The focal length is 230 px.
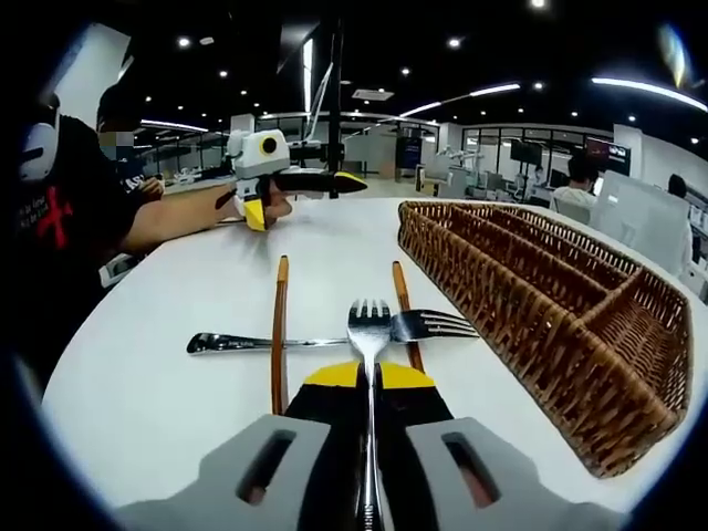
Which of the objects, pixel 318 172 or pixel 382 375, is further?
pixel 318 172

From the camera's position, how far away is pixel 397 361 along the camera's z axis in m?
0.128

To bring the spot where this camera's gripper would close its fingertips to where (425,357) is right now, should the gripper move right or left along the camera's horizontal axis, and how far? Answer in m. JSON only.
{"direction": "right", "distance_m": 0.025}

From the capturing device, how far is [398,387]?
0.273 feet

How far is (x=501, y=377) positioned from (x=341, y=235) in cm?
27.2

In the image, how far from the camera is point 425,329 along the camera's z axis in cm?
13.4

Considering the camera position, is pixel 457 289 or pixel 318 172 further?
pixel 318 172

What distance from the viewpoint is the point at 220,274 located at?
0.215m

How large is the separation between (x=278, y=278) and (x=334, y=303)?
0.205 feet

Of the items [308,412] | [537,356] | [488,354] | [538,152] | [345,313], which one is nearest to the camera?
[308,412]

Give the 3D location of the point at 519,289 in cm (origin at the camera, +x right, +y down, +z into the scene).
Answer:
(8.6, 1.8, 11.1)

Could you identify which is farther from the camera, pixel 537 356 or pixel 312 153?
pixel 312 153

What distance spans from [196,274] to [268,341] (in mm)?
154

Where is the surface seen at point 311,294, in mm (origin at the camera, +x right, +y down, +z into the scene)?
(-46, 31, 191)

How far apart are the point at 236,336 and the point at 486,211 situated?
1.189 feet

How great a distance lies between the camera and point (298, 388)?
0.108m

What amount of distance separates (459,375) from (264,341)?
120mm

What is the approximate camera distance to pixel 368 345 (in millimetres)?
130

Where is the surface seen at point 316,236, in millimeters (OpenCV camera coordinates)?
(-70, -31, 326)

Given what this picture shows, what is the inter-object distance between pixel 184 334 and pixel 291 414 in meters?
0.131

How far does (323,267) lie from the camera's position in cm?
23.9

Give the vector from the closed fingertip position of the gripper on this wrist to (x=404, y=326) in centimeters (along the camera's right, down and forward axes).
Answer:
(1.2, -1.4, 0.8)

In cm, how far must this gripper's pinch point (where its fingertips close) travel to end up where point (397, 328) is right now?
1.7

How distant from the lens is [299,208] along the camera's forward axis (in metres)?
0.485

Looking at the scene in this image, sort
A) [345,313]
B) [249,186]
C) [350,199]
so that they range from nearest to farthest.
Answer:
1. [345,313]
2. [249,186]
3. [350,199]

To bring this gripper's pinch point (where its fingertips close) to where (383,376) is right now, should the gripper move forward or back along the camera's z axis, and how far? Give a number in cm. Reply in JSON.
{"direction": "back", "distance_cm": 3.4}

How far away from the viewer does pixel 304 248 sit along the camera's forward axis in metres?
0.282
